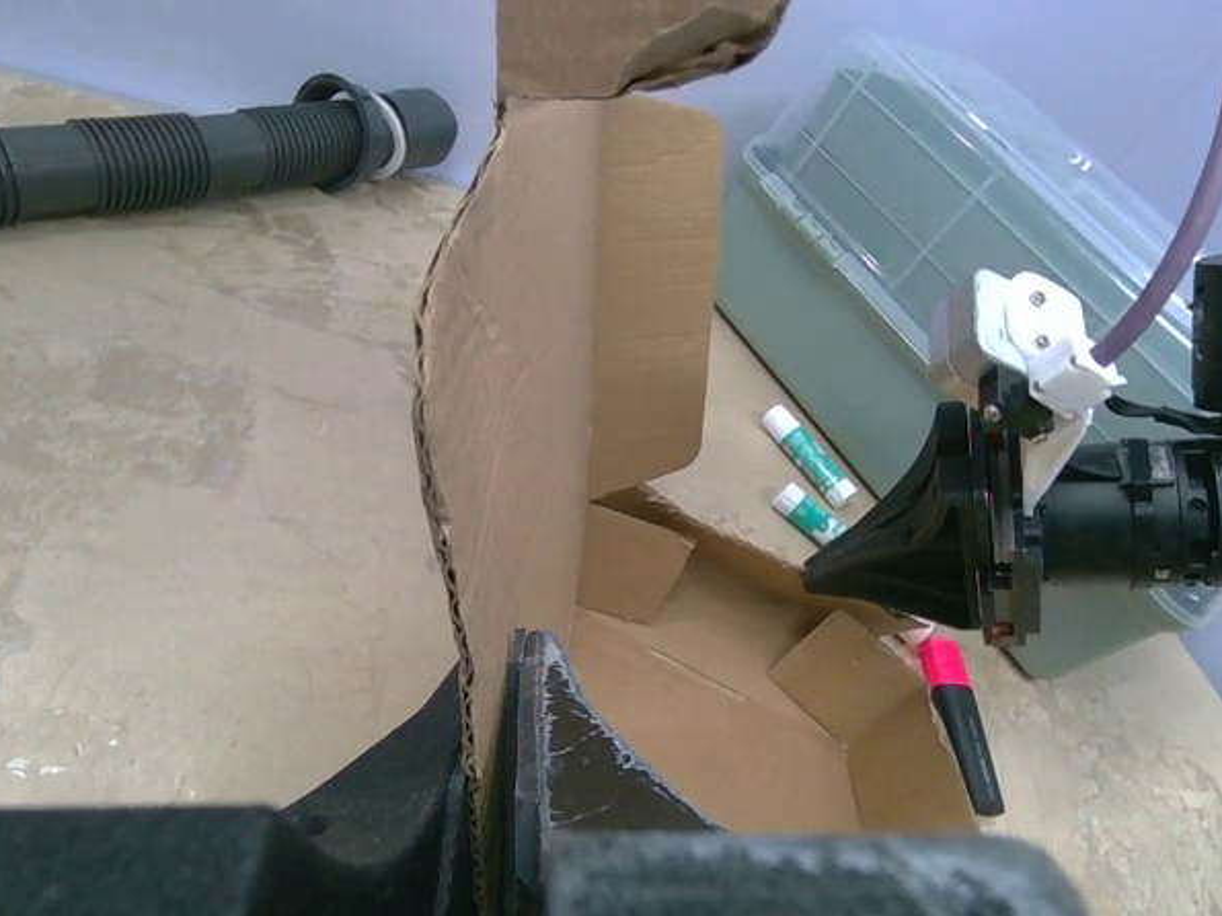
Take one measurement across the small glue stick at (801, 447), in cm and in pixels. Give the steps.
Physical size ≈ 8.3 cm
Edges: (769, 409), (848, 501)
Size in pixels = √((848 − 769)² + (501 − 409)²) = 121 px
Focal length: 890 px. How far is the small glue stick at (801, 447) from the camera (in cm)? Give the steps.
Depth = focal length × physical size / size in pixels = 890 × 8.3 / 121 = 61.0 cm
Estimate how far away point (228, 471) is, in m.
0.407
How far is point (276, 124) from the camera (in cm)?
51.2
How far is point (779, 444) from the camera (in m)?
0.618
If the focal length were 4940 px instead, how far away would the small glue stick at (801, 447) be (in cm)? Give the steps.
Depth = focal length × physical size / size in pixels = 4940 × 8.3 / 121 = 338.9 cm
